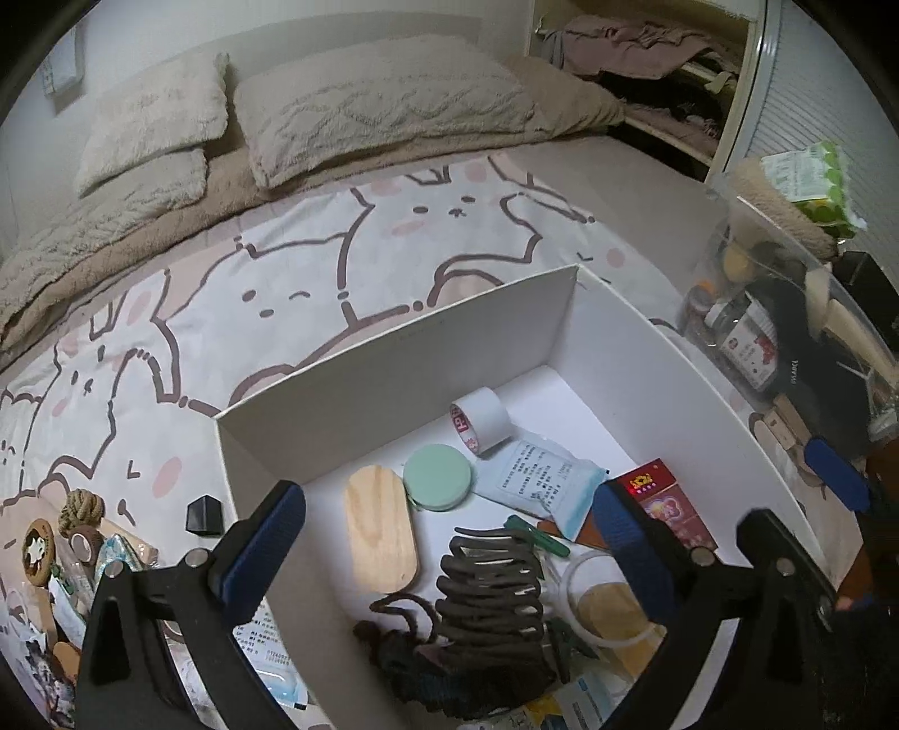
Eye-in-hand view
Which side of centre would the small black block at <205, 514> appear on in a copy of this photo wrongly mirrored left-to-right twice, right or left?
left
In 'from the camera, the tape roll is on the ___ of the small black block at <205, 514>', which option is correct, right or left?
right
